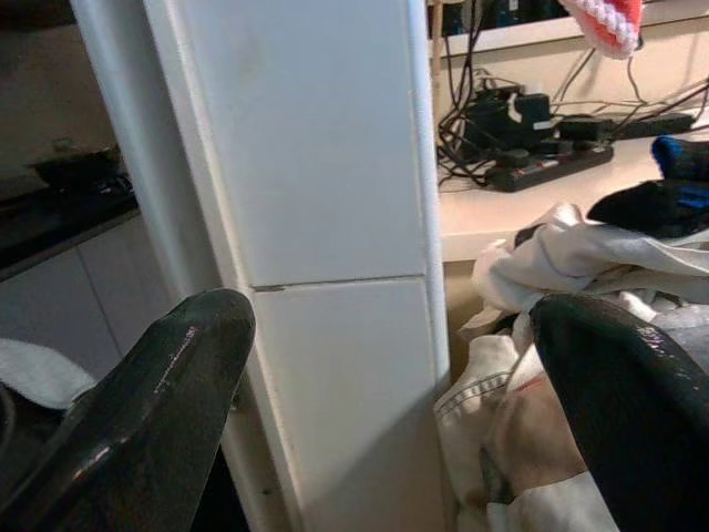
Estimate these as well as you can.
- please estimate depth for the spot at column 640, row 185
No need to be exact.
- 26 cm
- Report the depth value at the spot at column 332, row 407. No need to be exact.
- 35 cm
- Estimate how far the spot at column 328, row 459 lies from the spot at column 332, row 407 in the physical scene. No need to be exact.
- 6 cm
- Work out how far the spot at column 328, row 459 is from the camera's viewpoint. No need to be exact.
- 37 cm
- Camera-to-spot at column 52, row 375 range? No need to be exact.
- 26 cm
